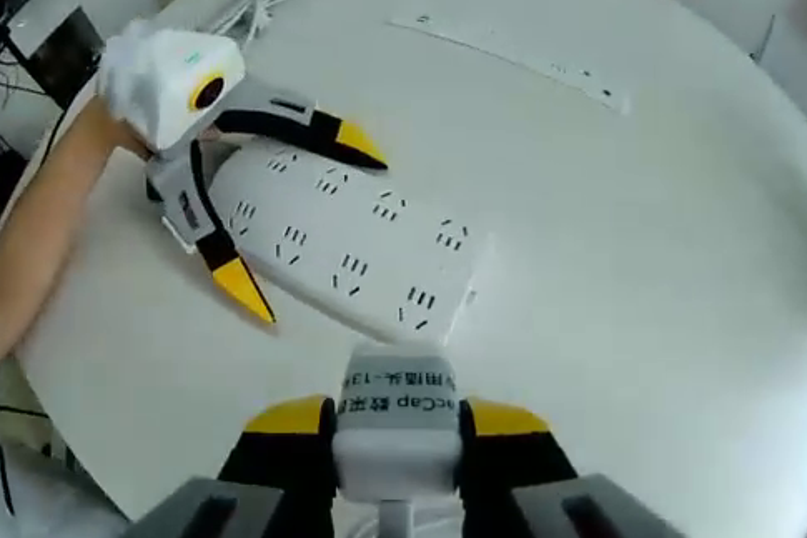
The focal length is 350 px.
- What depth does the camera see the strip at 340,240 at? Reply in plain English.
- From the lens, the strip at 340,240 is about 224 mm away.
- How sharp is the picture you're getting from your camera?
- Somewhat soft and slightly blurry
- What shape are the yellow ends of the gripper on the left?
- They taper to a point, like narrow triangles.
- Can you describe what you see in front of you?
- I see a white table with a white power strip lying on it, its rows of sockets facing up. On the left, a person's arm reaches in with a gripper that has yellow-tipped jaws around the strip. At the bottom, my own yellow and black jaws hold a white and grey object with printed text on it.
